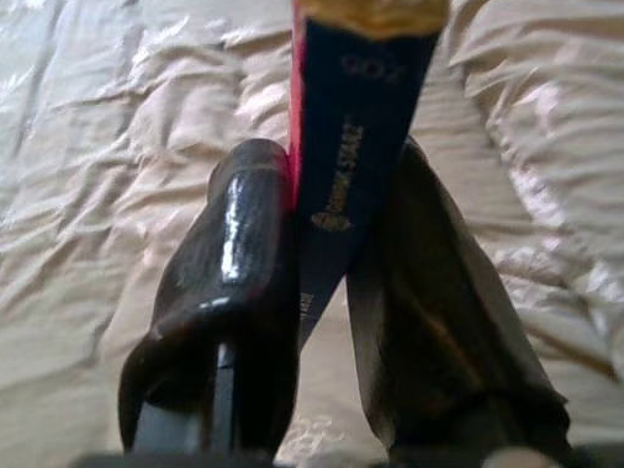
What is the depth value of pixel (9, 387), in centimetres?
Roughly 43.4 cm.
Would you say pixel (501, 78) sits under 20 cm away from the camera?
no
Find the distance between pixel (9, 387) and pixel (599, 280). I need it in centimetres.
approx 50.0 cm
